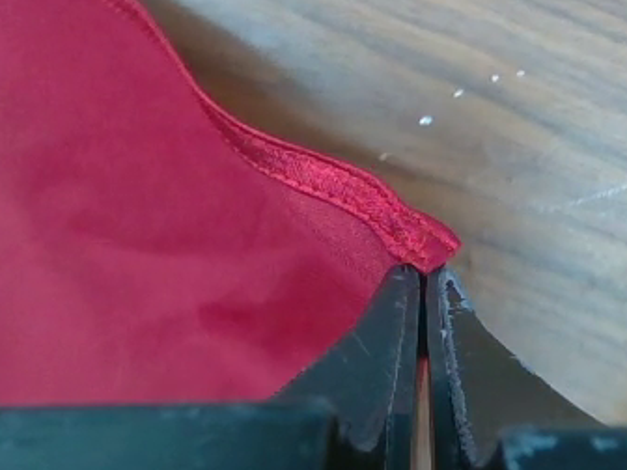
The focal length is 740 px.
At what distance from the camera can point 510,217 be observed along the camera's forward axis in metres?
0.238

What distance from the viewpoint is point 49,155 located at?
10.32 inches

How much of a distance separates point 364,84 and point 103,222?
10.0 centimetres

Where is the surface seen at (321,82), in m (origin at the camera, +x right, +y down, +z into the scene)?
(0.003, -0.051, 0.246)

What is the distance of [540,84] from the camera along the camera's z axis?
0.232 meters

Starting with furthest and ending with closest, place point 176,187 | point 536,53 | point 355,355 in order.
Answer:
point 176,187, point 536,53, point 355,355

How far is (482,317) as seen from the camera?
0.802ft

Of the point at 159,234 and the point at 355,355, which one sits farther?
the point at 159,234

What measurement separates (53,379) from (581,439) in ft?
0.861

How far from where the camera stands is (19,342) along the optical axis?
0.892 ft

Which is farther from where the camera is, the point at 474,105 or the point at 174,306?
the point at 174,306

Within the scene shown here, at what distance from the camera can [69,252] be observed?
0.264 meters

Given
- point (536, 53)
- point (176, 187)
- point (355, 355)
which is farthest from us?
point (176, 187)

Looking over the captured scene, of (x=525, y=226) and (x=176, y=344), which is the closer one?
(x=525, y=226)

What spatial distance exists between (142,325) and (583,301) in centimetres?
14.8

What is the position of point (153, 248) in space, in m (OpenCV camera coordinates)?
(-0.052, 0.004, 0.258)

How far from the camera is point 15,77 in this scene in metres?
0.262

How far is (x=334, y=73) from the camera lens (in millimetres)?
244

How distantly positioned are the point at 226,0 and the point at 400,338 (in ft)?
0.584

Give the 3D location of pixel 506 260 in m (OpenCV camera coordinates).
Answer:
(0.065, 0.009, 0.240)

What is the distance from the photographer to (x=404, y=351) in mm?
99

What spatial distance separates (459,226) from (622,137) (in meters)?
0.061

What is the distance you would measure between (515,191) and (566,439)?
0.213 meters
